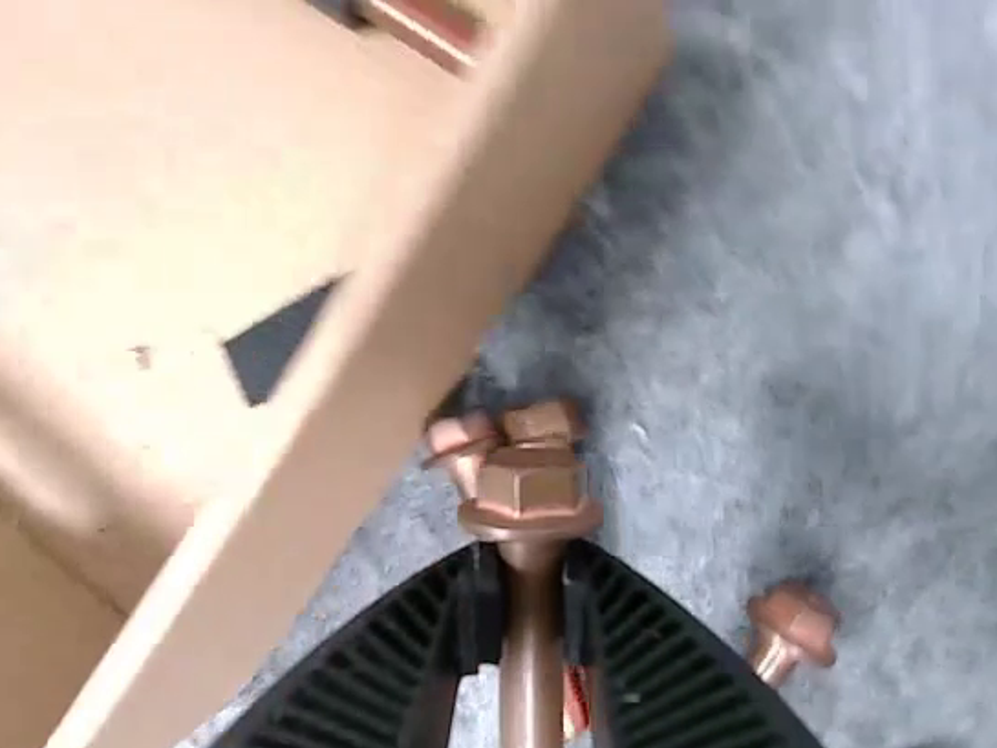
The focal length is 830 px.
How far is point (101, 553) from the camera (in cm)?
21.0
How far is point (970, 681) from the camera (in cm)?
16.5
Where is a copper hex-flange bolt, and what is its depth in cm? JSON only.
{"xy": [796, 620], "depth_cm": 16.4}
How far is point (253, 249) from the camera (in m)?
0.194
